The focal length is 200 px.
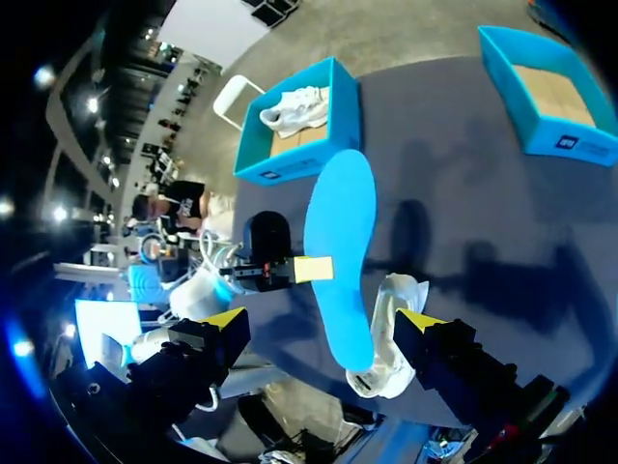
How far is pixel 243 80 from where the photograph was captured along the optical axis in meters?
1.276

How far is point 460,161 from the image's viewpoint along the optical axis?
334mm

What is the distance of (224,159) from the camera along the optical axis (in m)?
2.688

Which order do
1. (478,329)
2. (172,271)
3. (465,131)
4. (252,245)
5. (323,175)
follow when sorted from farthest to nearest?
(172,271) → (465,131) → (478,329) → (252,245) → (323,175)

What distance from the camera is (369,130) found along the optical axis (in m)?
0.467

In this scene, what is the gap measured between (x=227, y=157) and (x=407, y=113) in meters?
2.899

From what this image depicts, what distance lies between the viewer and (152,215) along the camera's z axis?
1.063 m

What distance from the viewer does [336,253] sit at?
0.655 ft

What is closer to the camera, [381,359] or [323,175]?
[323,175]

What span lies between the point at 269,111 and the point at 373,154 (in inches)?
14.72

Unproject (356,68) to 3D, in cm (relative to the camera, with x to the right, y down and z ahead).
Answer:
(31.8, -156.8, 137.8)

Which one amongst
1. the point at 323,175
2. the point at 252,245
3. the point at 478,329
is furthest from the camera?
the point at 478,329

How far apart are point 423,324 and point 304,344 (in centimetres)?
54.1

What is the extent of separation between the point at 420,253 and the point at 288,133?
0.549m

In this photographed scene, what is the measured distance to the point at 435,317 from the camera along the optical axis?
0.346 m

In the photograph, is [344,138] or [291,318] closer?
[344,138]

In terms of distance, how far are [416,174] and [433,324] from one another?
15.33 inches

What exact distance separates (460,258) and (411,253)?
105 millimetres

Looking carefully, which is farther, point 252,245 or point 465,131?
point 465,131

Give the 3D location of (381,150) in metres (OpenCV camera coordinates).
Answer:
(0.144, -0.211, 0.446)

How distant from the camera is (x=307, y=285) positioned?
1.806 feet

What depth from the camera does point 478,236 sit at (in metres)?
0.310

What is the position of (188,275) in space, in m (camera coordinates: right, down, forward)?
(-1.775, 0.508, 2.248)
